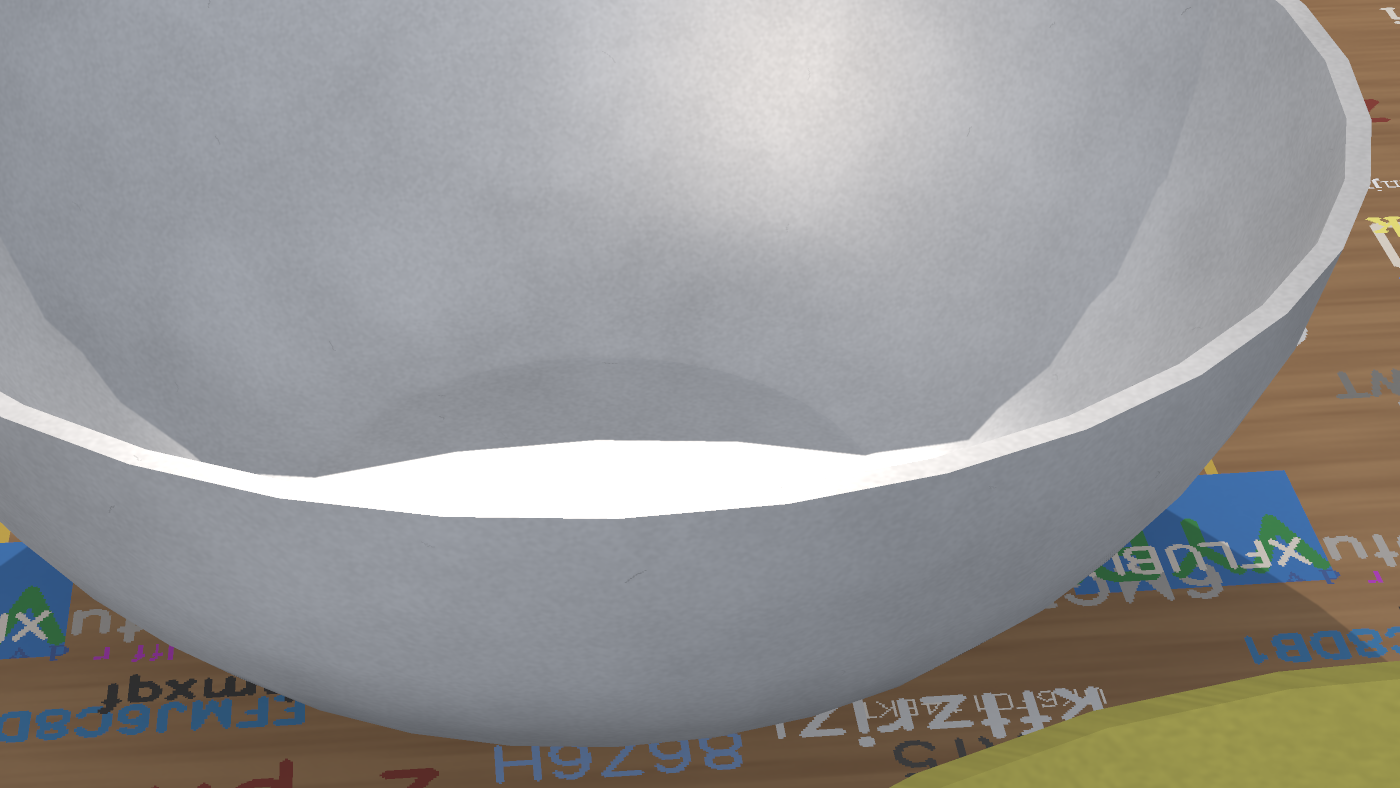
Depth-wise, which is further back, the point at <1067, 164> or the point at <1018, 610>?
That's the point at <1067, 164>.
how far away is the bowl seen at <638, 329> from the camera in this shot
Somewhere near 0.440 meters.
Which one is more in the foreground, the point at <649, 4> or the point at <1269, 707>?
The point at <1269, 707> is nearer.
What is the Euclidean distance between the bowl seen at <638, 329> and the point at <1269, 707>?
It's about 0.160 meters.
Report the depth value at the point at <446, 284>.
That's 0.443 meters.
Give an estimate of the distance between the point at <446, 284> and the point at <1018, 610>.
It comes to 0.139 meters.
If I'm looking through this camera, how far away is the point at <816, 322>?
0.437 meters, roughly.
